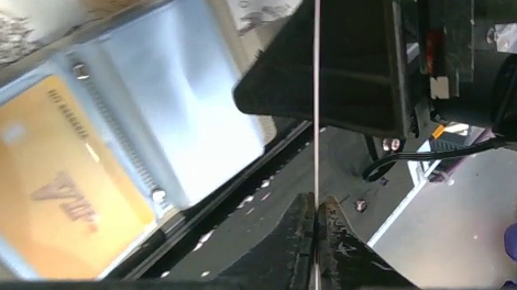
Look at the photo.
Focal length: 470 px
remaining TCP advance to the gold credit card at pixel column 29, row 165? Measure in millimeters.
33 millimeters
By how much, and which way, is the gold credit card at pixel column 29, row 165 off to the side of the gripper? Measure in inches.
4.5 inches left
